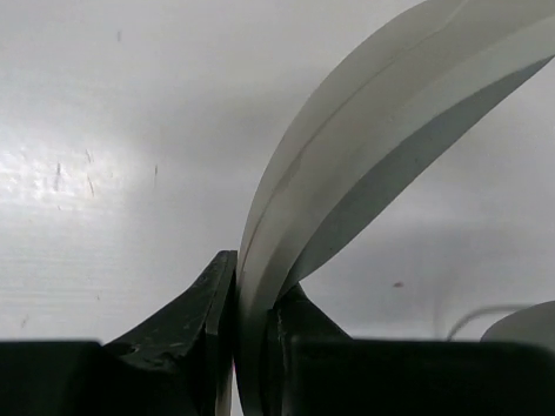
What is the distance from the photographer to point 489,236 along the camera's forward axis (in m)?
0.401

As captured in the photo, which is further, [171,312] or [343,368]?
[171,312]

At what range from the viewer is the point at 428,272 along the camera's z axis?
388 mm

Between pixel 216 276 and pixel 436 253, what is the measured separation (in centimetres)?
31.6

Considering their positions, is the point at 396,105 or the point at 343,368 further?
the point at 396,105

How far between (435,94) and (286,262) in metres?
0.044

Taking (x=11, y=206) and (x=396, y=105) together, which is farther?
(x=11, y=206)

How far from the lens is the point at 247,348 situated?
0.346 ft

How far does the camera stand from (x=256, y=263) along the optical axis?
10.2cm

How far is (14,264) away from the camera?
30.7cm

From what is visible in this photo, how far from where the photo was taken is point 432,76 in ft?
0.272

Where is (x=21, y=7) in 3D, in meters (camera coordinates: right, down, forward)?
(-0.164, -0.129, 0.294)

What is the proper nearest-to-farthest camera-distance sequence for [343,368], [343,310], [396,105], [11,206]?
[343,368] < [396,105] < [11,206] < [343,310]

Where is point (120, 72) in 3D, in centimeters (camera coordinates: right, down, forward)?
(-10.7, -9.2, 31.3)

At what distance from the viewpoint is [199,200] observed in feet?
1.097

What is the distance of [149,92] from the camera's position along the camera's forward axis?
0.319 meters

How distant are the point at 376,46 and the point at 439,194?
30.1 cm

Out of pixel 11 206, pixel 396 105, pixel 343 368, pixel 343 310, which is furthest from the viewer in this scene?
pixel 343 310

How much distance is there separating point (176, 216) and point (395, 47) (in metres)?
0.256

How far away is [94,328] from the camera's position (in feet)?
1.063

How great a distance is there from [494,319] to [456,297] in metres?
0.046

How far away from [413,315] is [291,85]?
21.4 cm

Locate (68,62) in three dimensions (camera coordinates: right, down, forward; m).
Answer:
(-0.138, -0.096, 0.304)
